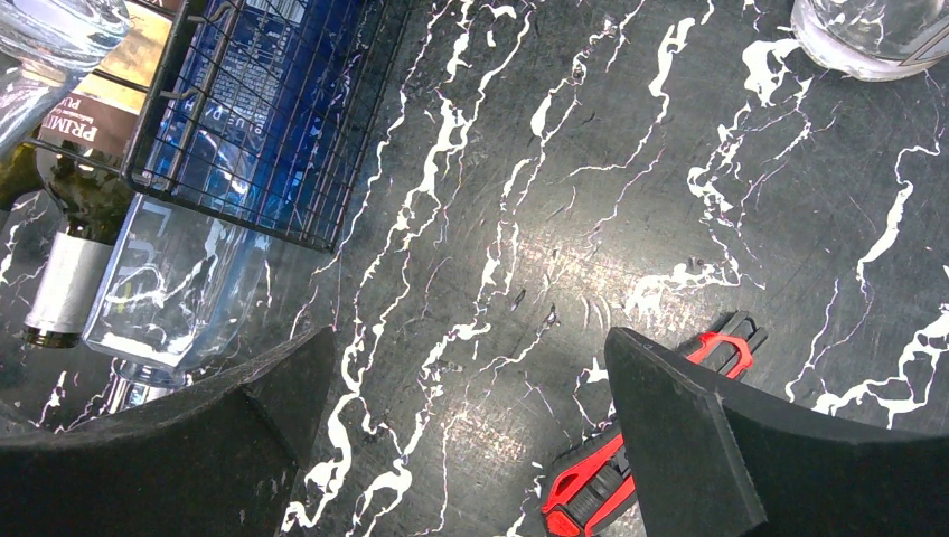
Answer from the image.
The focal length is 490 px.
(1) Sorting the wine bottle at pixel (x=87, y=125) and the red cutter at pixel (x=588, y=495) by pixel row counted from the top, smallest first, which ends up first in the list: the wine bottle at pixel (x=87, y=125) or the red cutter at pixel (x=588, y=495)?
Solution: the wine bottle
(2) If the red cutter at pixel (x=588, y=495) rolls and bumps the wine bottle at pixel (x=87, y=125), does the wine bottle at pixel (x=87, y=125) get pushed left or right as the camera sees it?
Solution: left
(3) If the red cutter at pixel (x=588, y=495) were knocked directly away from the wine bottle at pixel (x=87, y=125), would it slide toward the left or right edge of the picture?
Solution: right
